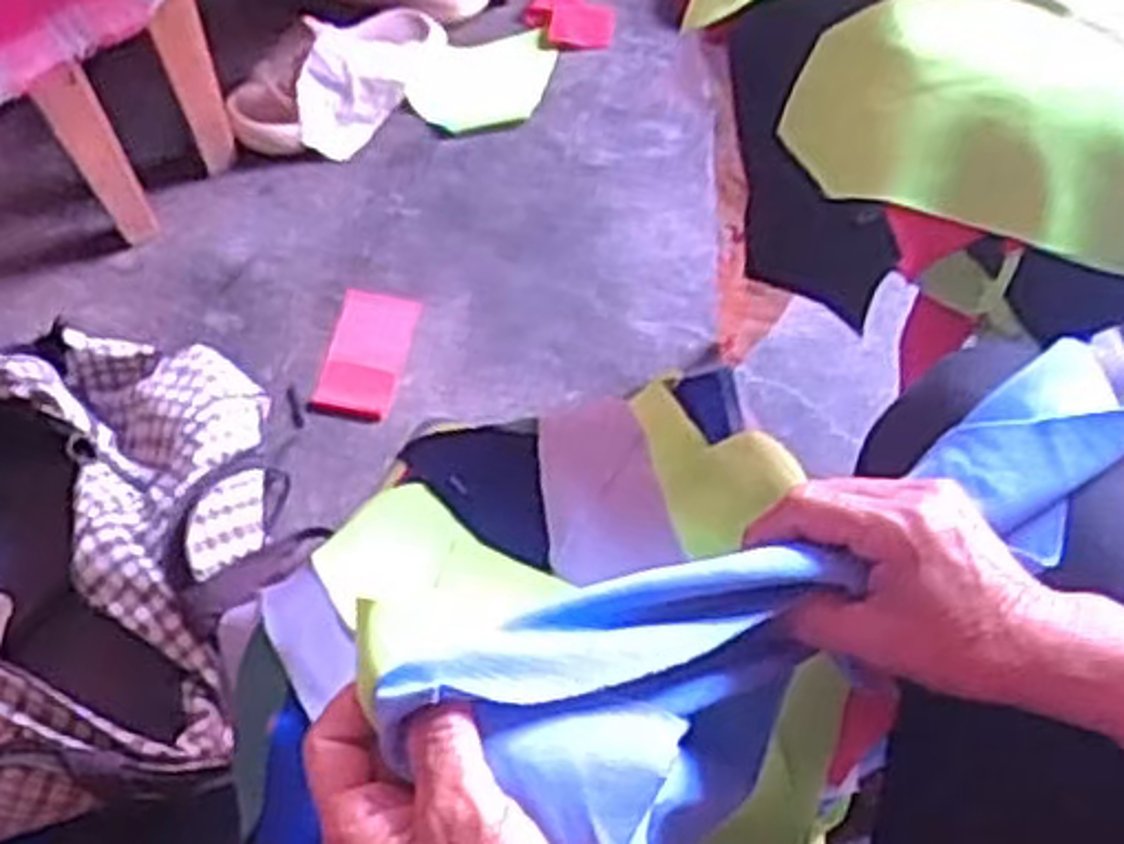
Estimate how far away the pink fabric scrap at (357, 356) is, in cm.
120.9
